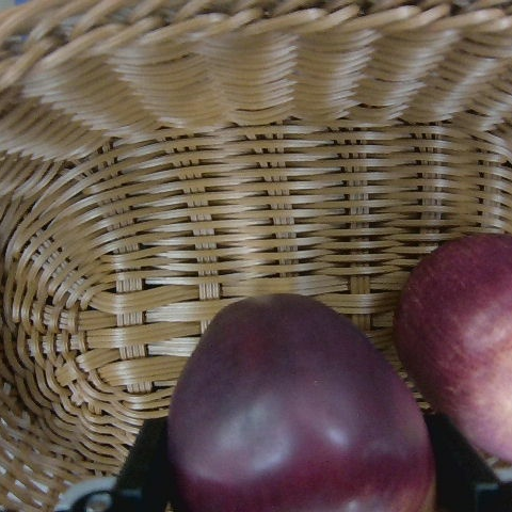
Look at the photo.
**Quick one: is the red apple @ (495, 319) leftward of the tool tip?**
no

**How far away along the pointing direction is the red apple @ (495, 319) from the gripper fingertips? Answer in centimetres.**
0.6 centimetres

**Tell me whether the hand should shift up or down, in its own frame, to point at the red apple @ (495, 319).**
up

